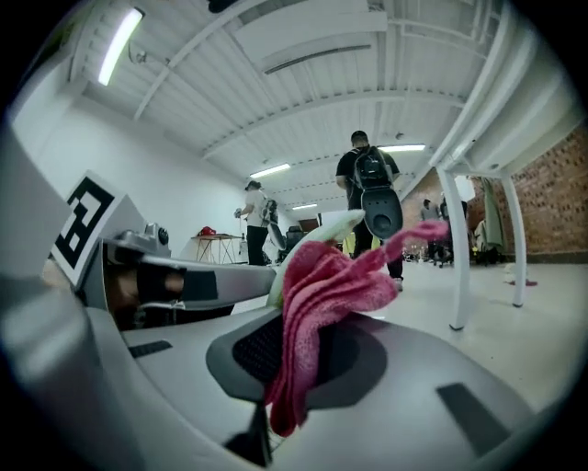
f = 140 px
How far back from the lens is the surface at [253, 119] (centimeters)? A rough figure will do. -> 217
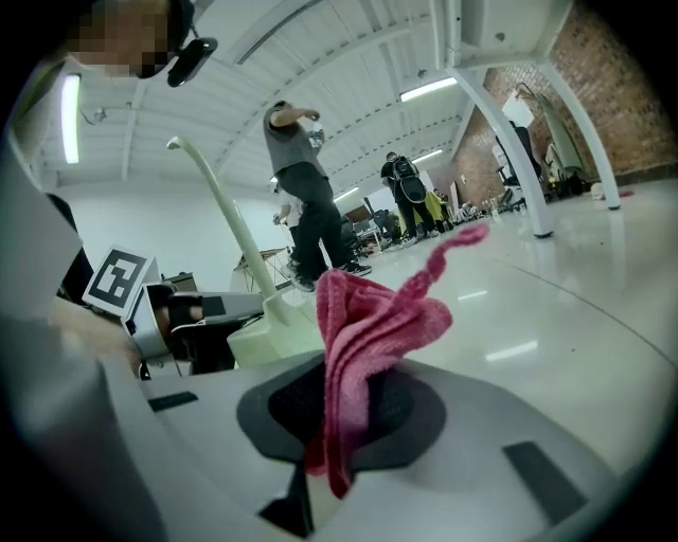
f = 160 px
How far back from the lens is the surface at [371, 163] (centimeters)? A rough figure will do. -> 473
